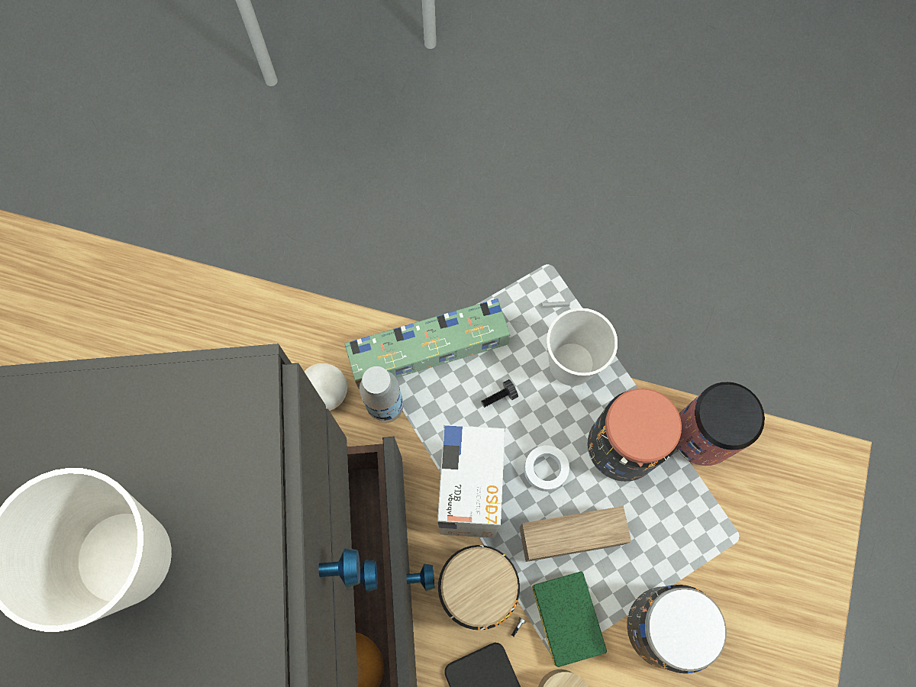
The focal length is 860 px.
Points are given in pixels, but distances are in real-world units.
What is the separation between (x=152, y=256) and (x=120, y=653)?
65.1 centimetres

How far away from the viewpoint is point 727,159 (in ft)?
6.29

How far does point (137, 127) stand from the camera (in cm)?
194.4

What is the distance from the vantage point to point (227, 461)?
569 mm

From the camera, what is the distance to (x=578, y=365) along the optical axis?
1033mm

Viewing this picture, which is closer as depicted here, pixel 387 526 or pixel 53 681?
pixel 53 681

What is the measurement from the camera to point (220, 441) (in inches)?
22.57

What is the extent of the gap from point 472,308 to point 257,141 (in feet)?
3.64

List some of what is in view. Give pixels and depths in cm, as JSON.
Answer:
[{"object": "cup", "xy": [76, 550], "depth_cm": 54.5}, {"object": "sponge", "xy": [569, 619], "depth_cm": 92.7}]

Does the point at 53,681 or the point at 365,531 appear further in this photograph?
the point at 365,531

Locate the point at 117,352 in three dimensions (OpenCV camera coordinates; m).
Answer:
(-0.415, 0.011, 1.044)

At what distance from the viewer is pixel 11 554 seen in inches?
19.03

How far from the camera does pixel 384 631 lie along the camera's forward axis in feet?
3.07

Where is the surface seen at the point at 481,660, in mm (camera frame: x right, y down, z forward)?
(25, 344, 930)

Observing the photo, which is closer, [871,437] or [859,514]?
[859,514]

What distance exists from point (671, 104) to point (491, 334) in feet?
3.88

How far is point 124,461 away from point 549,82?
5.332ft

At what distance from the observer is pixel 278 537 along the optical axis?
555 mm
